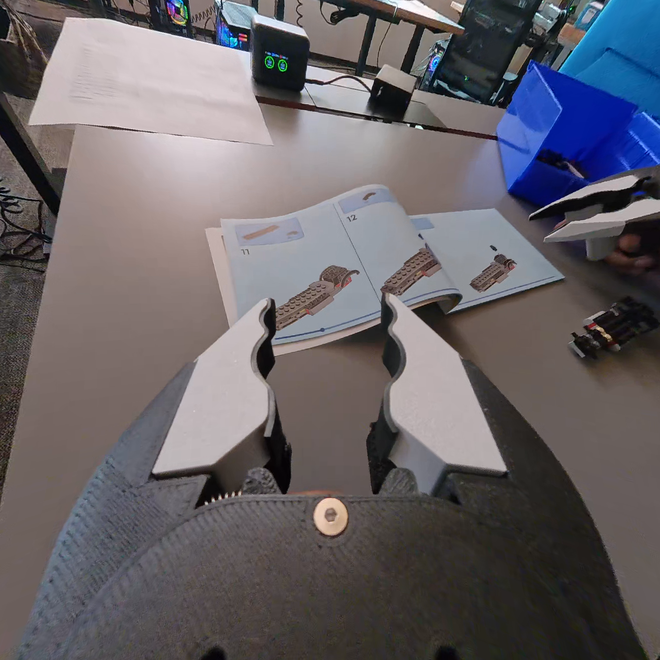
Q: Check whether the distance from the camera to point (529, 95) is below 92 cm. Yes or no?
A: Yes
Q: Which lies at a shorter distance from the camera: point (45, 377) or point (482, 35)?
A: Point (45, 377)
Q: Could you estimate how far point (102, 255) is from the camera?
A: 19 cm
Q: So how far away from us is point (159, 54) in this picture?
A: 37 cm
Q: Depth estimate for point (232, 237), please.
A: 23 cm
